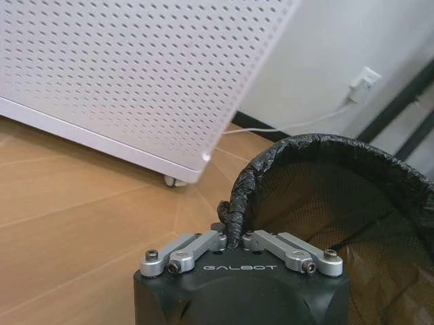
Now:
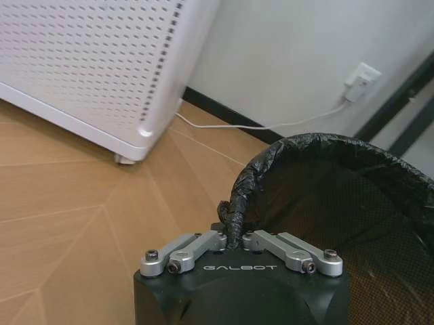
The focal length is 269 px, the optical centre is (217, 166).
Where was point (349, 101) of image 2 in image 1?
[354, 102]
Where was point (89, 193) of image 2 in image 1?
[158, 222]
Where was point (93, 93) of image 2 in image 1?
[160, 124]
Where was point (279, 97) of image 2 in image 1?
[290, 100]
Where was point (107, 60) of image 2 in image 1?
[181, 94]
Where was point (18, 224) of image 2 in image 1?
[113, 267]
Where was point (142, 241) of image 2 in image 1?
hidden
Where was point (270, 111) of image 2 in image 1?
[281, 113]
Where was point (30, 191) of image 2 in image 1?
[108, 230]
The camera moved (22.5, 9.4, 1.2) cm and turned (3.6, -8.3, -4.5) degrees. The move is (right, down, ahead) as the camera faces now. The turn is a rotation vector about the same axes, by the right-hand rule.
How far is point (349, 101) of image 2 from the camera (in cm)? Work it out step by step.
In image 1: (354, 102)
Lens distortion: small
Without the rotation = (354, 102) rotated by (-3.6, 8.3, 4.5) degrees = (410, 128)
Parallax in x = 410 - 349 = 61 px
Pixels from centre = 410 - 217 = 193 px
Depth = (focal length * move right - pixels from centre * move ahead) / parallax = (269 * 22.5 - 193 * 1.2) / 61 = (6052.5 - 231.6) / 61 = 5820.9 / 61 = 95.4 cm
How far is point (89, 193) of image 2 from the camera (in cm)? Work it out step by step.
In image 1: (158, 222)
Lens distortion: small
Without the rotation = (158, 222) rotated by (-3.6, 8.3, 4.5) degrees = (192, 235)
Parallax in x = 192 - 89 = 103 px
Pixels from centre = 192 - 217 = -25 px
Depth = (focal length * move right - pixels from centre * move ahead) / parallax = (269 * 22.5 - (-25) * 1.2) / 103 = (6052.5 - (-30)) / 103 = 6082.5 / 103 = 59.1 cm
